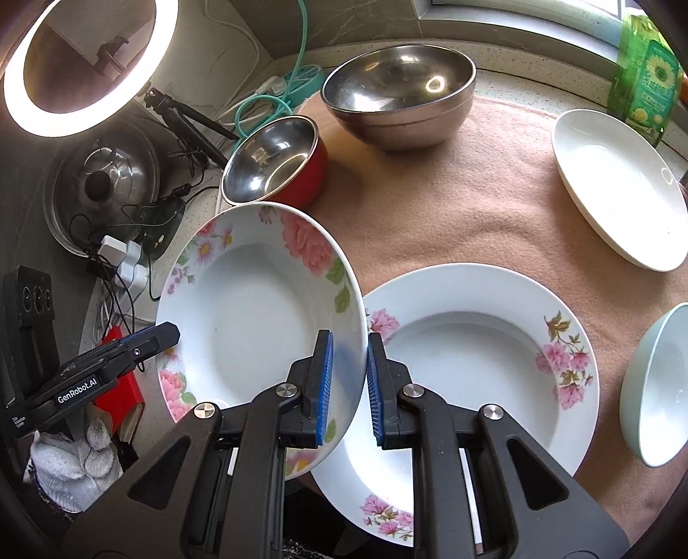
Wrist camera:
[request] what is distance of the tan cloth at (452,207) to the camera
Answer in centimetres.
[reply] about 19.4 centimeters
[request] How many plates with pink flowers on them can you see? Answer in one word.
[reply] Two
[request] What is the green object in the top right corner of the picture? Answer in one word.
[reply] Bottle
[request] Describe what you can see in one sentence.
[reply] A gripper with blue-lined jaws is at the edge of a floral plate, next to another floral plate on a tan cloth, with metal and white dishes, a ring light and a green bottle around them.
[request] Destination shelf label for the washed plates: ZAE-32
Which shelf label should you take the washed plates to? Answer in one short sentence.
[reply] The washed plates should go to shelf ZAE-32.
